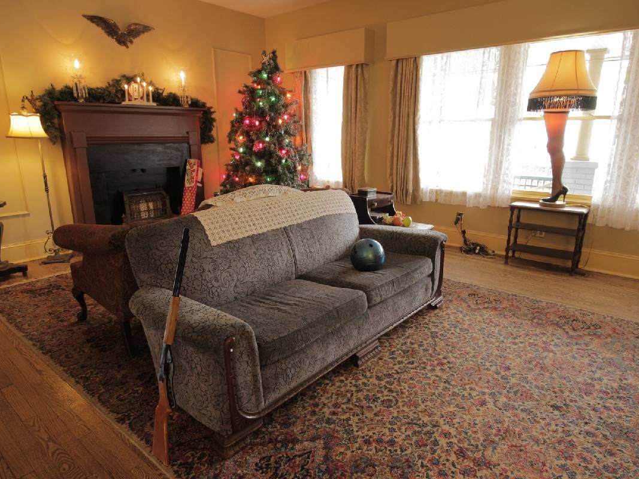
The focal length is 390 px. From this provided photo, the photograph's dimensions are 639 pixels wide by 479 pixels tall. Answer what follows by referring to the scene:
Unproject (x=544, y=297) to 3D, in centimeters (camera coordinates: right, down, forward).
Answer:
(191, 49, 330)

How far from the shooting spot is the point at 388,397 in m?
2.04

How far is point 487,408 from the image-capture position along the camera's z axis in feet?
6.41

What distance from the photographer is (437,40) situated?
14.5 feet

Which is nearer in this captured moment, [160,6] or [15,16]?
[15,16]

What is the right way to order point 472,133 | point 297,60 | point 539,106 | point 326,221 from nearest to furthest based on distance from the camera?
1. point 326,221
2. point 539,106
3. point 472,133
4. point 297,60

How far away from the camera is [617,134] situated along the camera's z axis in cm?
358

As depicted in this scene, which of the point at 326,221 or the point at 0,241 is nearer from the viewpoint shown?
the point at 326,221

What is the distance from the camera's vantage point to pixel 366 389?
83.1 inches

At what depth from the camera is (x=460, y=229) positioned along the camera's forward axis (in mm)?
4792

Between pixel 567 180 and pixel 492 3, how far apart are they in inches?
78.9

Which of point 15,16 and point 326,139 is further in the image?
point 326,139

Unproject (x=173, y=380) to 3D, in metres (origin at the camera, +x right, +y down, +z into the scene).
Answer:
(-0.66, 0.64, 1.81)

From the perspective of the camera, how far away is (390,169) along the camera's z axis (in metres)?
5.13

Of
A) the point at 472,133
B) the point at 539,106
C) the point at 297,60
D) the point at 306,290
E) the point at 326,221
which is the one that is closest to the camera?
the point at 306,290

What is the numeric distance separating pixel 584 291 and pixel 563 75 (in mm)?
1926

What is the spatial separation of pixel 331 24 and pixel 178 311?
5041mm

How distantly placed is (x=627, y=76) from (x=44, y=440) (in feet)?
16.2

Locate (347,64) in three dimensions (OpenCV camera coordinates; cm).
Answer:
(38, -232, 520)

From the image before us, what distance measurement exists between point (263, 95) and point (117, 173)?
2.04 m

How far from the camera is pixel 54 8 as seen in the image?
4.30 meters

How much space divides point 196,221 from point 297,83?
4384mm

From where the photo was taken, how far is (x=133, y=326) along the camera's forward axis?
2.86 meters
